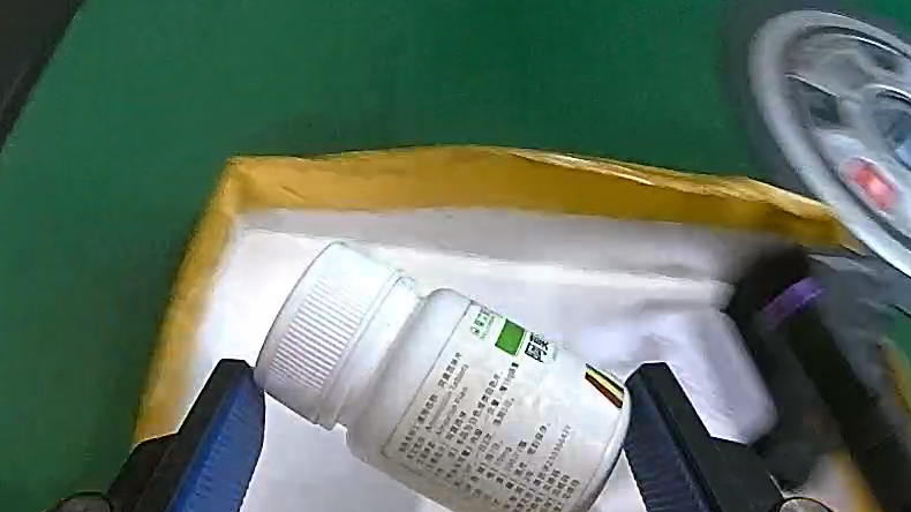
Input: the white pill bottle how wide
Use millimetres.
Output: 29 millimeters
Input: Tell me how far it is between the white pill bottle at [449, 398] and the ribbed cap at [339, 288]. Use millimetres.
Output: 22 millimeters
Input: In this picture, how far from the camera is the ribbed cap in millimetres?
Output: 100 millimeters
